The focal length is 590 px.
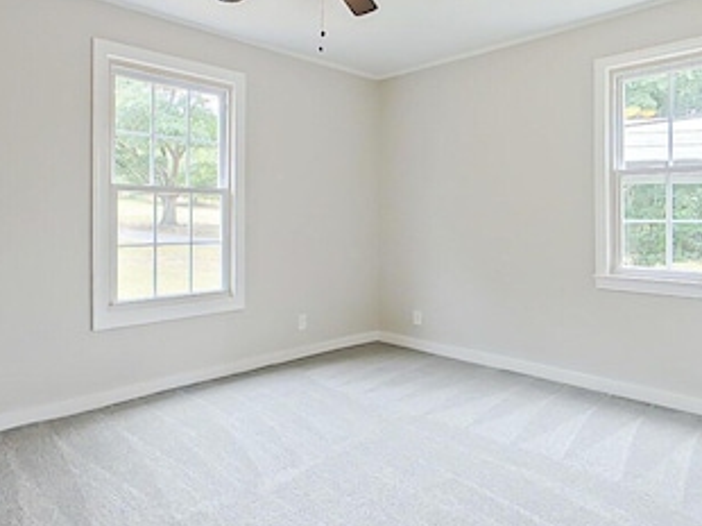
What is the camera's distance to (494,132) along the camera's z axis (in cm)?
456

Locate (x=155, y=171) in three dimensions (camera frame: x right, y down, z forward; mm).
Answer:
(-1340, -633, 3850)

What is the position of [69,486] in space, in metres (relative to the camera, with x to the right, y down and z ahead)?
(-1.26, 0.97, 2.61)

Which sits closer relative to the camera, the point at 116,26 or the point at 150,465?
the point at 150,465

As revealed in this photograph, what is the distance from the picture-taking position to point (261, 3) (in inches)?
137

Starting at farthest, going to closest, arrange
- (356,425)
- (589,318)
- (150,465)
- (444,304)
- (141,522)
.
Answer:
(444,304) > (589,318) > (356,425) > (150,465) > (141,522)

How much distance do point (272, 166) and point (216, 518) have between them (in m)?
2.78

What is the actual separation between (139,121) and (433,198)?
2485 millimetres

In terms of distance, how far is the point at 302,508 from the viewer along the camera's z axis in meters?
2.50

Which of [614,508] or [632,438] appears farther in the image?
[632,438]

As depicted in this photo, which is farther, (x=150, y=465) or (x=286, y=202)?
(x=286, y=202)

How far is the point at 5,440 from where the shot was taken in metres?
3.03

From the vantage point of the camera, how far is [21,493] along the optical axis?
8.27ft

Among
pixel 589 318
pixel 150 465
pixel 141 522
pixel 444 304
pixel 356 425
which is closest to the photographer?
pixel 141 522

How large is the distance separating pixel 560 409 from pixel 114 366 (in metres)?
2.78

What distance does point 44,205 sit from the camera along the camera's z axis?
3266 millimetres

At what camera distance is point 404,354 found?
5064 mm

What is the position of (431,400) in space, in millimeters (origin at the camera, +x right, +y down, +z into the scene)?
(491, 855, 3900)

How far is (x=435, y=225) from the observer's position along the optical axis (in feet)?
16.5

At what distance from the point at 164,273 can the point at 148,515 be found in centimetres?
188

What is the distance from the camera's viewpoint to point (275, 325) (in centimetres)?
467

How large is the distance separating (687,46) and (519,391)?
7.83 feet

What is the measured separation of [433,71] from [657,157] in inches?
75.5
